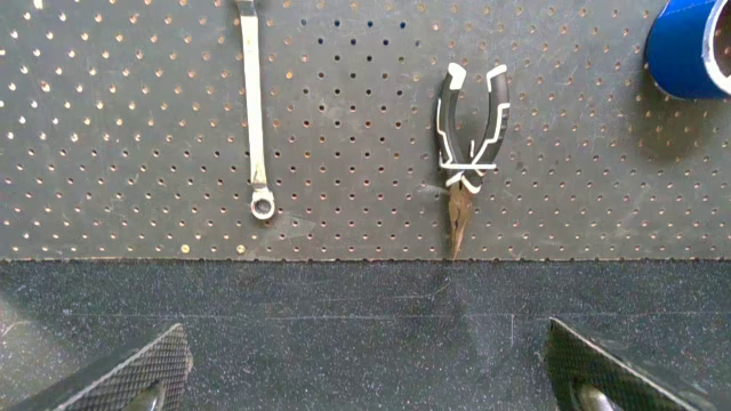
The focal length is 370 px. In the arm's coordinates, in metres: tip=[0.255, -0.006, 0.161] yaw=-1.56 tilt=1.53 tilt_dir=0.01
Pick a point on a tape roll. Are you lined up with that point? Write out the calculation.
Tape roll: at (689, 40)
Spot straight below the gripper: below the picture
Offset right in the picture: about 0.220 m
Offset up in the picture: about 0.238 m
Picture right, in the arm's axes = (cos(yaw), sin(yaw)) = (cos(-1.56), sin(-1.56)) = (0.011, -1.000)
Picture up, in the arm's axes = (-sin(yaw), cos(yaw)) = (1.000, 0.011)
Move = offset right * picture right + offset up * picture up = 0.220 * (0.011, -1.000) + 0.238 * (1.000, 0.011) = (0.240, -0.217) m
Target = tip + move = (0.255, -0.006) + (0.240, -0.217) = (0.495, -0.223) m
Distance to move = sqrt(0.240^2 + (-0.217)^2) = 0.324 m
Lined up (within 0.02 m)? 0.324 >= 0.02, so no
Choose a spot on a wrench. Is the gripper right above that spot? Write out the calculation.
Wrench: at (263, 198)
Spot straight below the gripper: below the picture
Offset right in the picture: about -0.095 m
Offset up in the picture: about 0.216 m
Picture right, in the arm's axes = (cos(yaw), sin(yaw)) = (cos(-1.56), sin(-1.56)) = (0.011, -1.000)
Picture up, in the arm's axes = (-sin(yaw), cos(yaw)) = (1.000, 0.011)
Move = offset right * picture right + offset up * picture up = -0.095 * (0.011, -1.000) + 0.216 * (1.000, 0.011) = (0.215, 0.097) m
Target = tip + move = (0.255, -0.006) + (0.215, 0.097) = (0.470, 0.091) m
Distance to move = sqrt(0.215^2 + 0.097^2) = 0.236 m
Lined up (within 0.02 m)? 0.236 >= 0.02, so no
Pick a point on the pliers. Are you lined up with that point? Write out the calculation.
Pliers: at (468, 154)
Spot straight below the gripper: below the picture
Offset right in the picture: about 0.083 m
Offset up in the picture: about 0.246 m
Picture right, in the arm's axes = (cos(yaw), sin(yaw)) = (cos(-1.56), sin(-1.56)) = (0.011, -1.000)
Picture up, in the arm's axes = (-sin(yaw), cos(yaw)) = (1.000, 0.011)
Move = offset right * picture right + offset up * picture up = 0.083 * (0.011, -1.000) + 0.246 * (1.000, 0.011) = (0.247, -0.080) m
Target = tip + move = (0.255, -0.006) + (0.247, -0.080) = (0.502, -0.086) m
Distance to move = sqrt(0.247^2 + (-0.080)^2) = 0.260 m
Lined up (within 0.02 m)? 0.260 >= 0.02, so no
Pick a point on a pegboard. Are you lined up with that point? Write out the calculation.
Pegboard: at (126, 144)
Spot straight below the gripper: below the picture
Offset right in the picture: about -0.212 m
Offset up in the picture: about 0.219 m
Picture right, in the arm's axes = (cos(yaw), sin(yaw)) = (cos(-1.56), sin(-1.56)) = (0.011, -1.000)
Picture up, in the arm's axes = (-sin(yaw), cos(yaw)) = (1.000, 0.011)
Move = offset right * picture right + offset up * picture up = -0.212 * (0.011, -1.000) + 0.219 * (1.000, 0.011) = (0.217, 0.214) m
Target = tip + move = (0.255, -0.006) + (0.217, 0.214) = (0.472, 0.208) m
Distance to move = sqrt(0.217^2 + 0.214^2) = 0.305 m
Lined up (within 0.02 m)? 0.305 >= 0.02, so no
